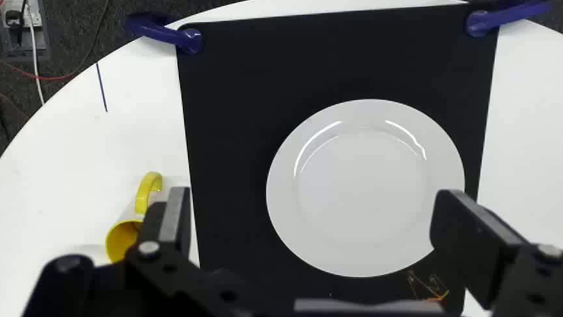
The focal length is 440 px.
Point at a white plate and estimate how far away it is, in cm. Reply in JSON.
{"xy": [366, 161], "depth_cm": 56.1}
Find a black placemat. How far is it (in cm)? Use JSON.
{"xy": [282, 66], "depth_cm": 54.2}
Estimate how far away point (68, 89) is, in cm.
58.9
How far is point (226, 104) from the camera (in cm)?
56.7
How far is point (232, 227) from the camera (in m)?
0.626
